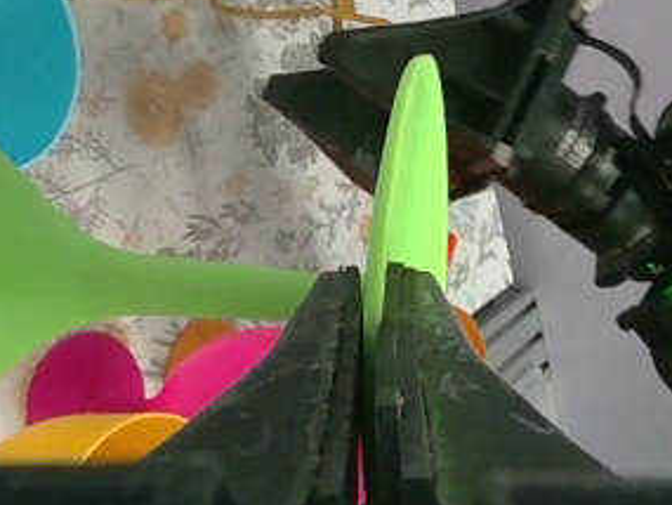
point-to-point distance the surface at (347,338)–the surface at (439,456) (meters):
0.034
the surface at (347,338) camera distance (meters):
0.112
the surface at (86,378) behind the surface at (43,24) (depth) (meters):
0.200
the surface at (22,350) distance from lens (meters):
0.160
